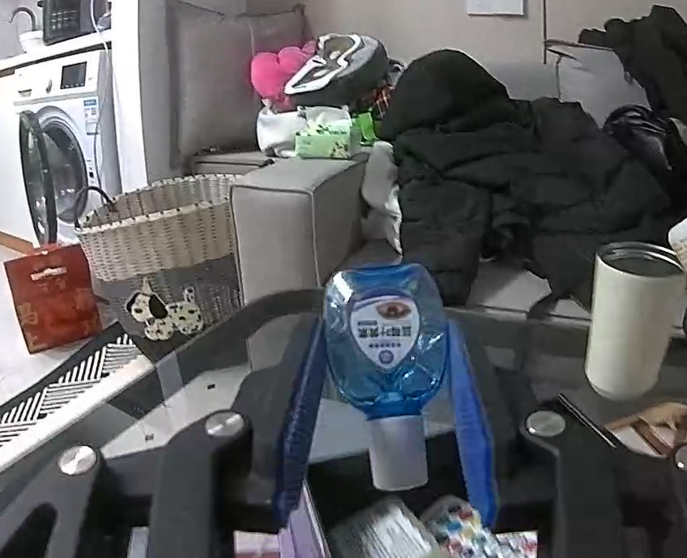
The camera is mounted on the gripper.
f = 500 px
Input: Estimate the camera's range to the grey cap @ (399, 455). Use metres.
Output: 0.12 meters from the camera.
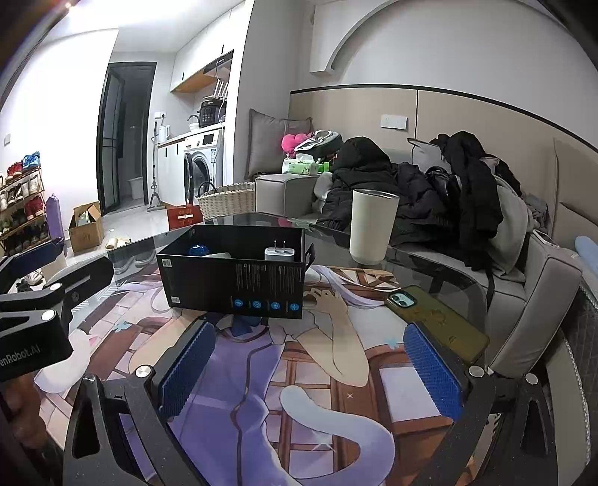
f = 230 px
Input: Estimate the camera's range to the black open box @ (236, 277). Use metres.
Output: 0.24 meters from the camera.
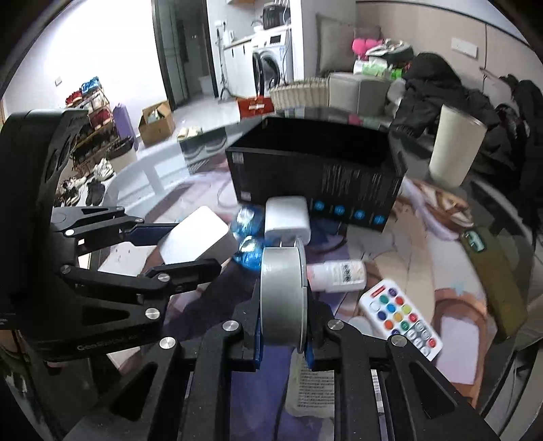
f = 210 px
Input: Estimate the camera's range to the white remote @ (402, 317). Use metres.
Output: 0.14 meters from the camera.
